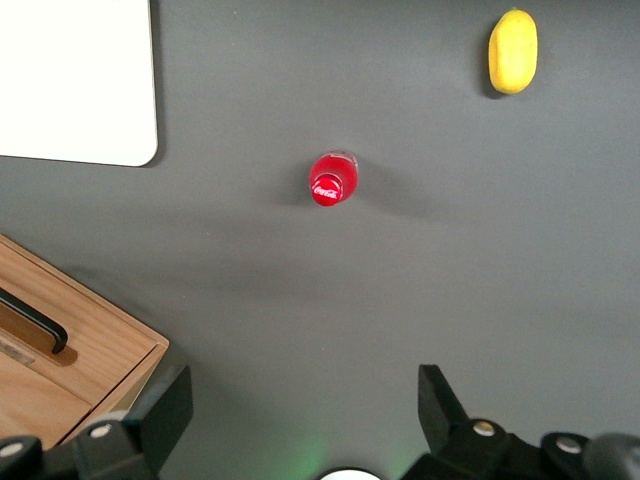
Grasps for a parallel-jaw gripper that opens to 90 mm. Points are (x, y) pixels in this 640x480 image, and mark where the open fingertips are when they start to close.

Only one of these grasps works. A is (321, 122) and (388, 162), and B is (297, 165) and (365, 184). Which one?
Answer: B

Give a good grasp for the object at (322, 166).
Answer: [[307, 168], [355, 193]]

